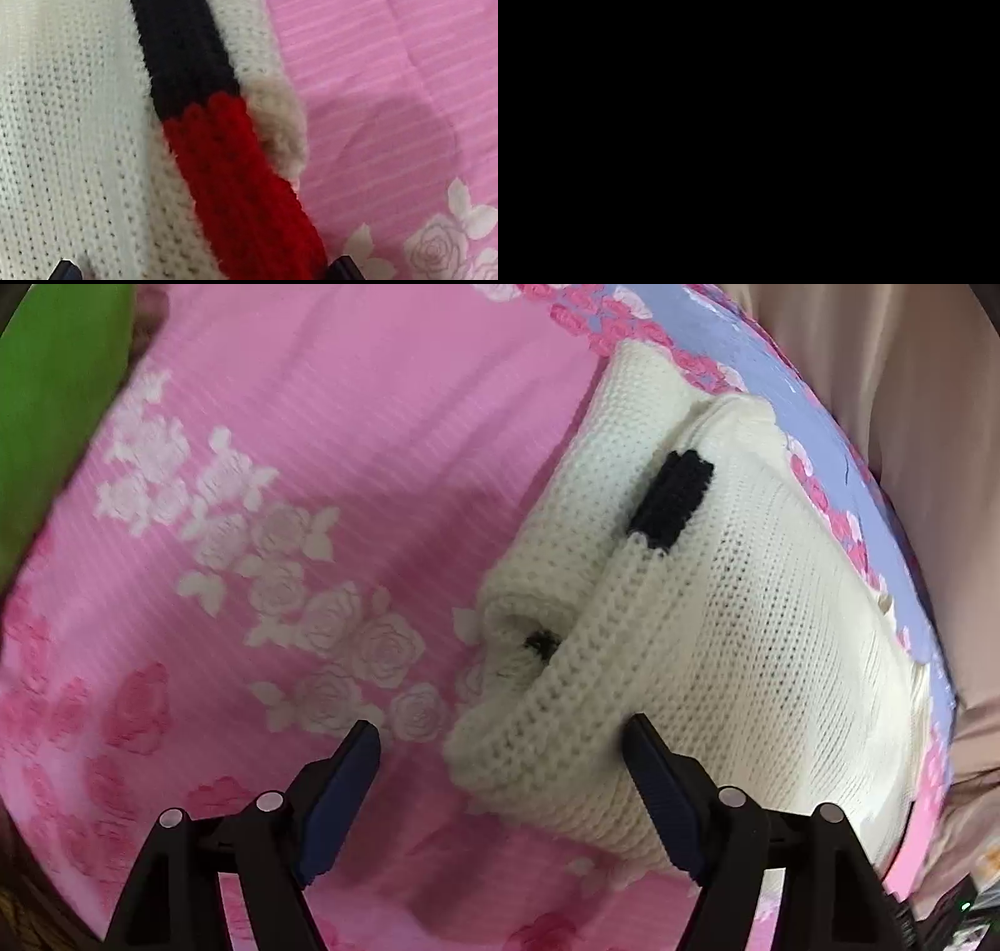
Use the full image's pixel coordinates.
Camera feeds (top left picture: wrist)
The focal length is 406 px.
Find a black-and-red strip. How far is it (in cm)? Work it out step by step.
Position in the image: (234, 183)
Endpoints: (194, 203), (272, 165)
Span in the image = sqrt((272 - 194)^2 + (203 - 165)^2) = 87 px
Actual span ≈ 2.4 cm
Distance = focal length * actual span / span in the image = 406 * 2.4 / 87 = 11.2 cm
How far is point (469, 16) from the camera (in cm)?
11.8
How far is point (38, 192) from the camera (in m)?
0.142
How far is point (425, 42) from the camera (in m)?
0.123
